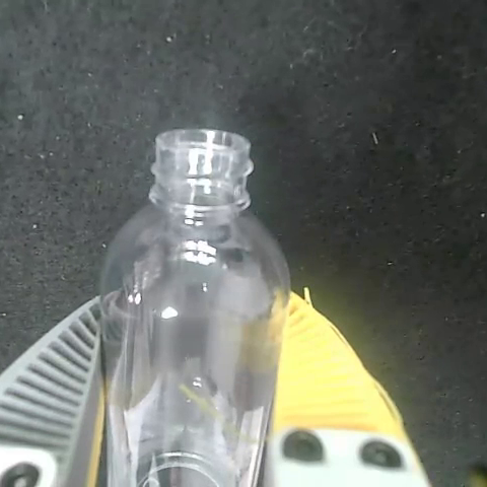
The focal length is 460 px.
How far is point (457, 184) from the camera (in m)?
0.134
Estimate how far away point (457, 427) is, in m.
0.175
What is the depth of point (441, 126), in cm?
12.6
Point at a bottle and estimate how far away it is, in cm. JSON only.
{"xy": [219, 370], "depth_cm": 10.1}
